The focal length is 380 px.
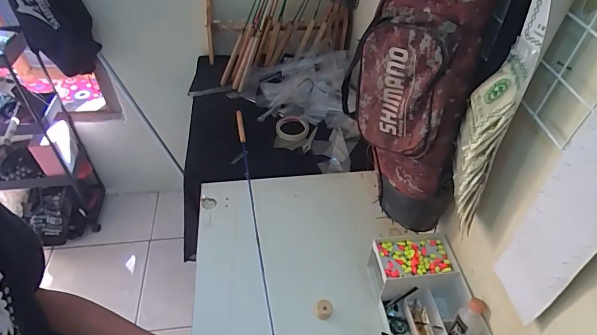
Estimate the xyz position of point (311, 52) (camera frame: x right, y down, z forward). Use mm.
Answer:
(43, -375, 1243)

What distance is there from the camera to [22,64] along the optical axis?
153.8cm

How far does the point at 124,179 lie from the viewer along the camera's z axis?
5.523 ft

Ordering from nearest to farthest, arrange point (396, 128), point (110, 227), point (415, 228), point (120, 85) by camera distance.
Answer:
point (396, 128), point (415, 228), point (120, 85), point (110, 227)

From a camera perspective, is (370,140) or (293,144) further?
(293,144)

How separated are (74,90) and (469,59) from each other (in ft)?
7.86

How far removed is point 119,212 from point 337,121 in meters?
1.15

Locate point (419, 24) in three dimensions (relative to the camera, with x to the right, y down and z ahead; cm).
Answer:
(17.0, -20.1, 53.4)

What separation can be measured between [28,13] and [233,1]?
57.9 centimetres

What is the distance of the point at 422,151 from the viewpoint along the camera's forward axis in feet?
2.02

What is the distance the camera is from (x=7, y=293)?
0.29 metres

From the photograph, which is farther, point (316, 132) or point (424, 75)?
point (316, 132)

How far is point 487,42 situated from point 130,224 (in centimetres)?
160.0

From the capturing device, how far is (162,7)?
49.22 inches

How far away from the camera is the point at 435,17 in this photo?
1.724 feet

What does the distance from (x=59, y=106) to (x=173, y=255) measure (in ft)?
2.42

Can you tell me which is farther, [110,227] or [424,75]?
[110,227]

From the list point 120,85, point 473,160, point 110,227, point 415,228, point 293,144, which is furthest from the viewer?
point 110,227

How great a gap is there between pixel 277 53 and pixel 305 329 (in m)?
0.94

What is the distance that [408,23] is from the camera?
0.55m

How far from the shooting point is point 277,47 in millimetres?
1329

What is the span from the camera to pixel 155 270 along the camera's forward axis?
5.400 feet

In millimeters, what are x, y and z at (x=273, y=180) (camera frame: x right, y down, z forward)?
(-63, 32, 964)
